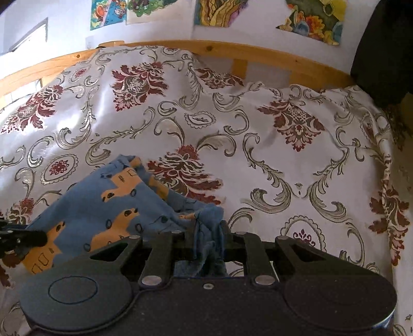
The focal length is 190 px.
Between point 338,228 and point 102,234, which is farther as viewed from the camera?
point 338,228

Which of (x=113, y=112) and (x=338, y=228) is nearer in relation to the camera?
(x=338, y=228)

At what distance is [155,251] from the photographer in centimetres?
7.5

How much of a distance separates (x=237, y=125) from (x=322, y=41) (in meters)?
0.512

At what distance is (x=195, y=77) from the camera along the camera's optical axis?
0.432 m

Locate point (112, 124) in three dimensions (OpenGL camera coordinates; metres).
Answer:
(-0.207, 0.114, -0.366)

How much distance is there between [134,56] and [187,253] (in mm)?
565

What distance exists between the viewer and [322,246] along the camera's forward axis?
0.635ft

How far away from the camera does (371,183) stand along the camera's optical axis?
0.232 metres

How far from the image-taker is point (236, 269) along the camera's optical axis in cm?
17.5

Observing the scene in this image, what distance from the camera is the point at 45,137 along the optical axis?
27.5cm

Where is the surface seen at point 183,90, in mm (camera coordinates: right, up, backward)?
(-60, 208, -423)

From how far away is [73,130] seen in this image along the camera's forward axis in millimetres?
324

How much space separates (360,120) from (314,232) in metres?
0.287

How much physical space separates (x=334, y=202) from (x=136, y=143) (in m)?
0.356

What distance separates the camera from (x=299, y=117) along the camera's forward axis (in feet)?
1.109

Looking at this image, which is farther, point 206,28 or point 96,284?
point 206,28

